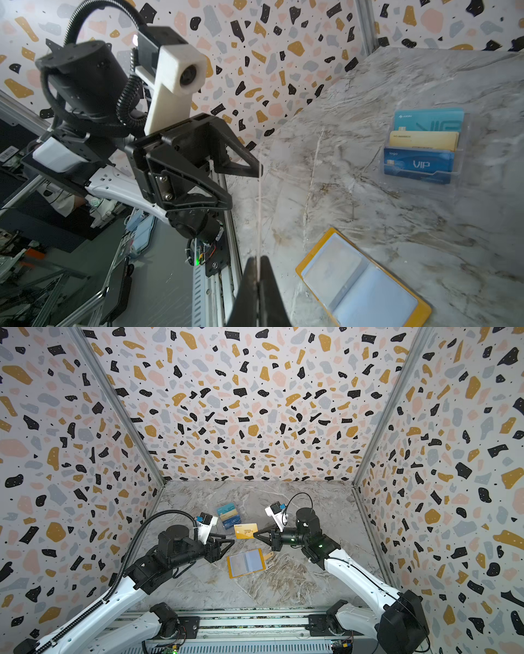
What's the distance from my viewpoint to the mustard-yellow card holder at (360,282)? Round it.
27 cm

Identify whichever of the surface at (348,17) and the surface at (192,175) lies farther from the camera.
The surface at (348,17)

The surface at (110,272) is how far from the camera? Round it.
67 cm

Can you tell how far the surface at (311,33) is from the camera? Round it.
63 cm

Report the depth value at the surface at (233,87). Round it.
65 cm

